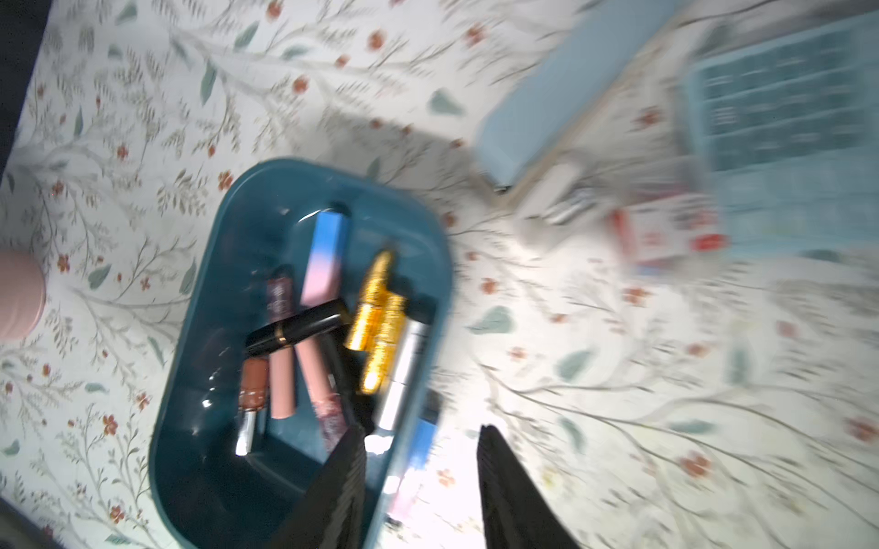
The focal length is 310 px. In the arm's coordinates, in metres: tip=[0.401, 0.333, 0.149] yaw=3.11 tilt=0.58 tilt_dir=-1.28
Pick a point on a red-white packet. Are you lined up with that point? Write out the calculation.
Red-white packet: at (665, 233)
Going straight down, the gripper lands at: (464, 359)
Error right in the image ≈ 0.122 m
Error up in the image ≈ 0.079 m
Image right, in the arm's axes = (cos(yaw), sin(yaw)) = (cos(3.11), sin(3.11)) = (-1.000, 0.032)
Image up, in the arm's axes = (-sin(yaw), cos(yaw)) = (-0.032, -1.000)
Move = error right × image right + error up × image up = 0.122 × (-1.000, 0.032) + 0.079 × (-0.032, -1.000) = (-0.125, -0.075) m
Target = tip + move = (0.401, 0.333) + (-0.125, -0.075) = (0.276, 0.258) m
Length of the move = √((-0.125)² + (-0.075)²) = 0.146 m
Lined up (within 0.02 m)? 0.146 ≥ 0.02, so no
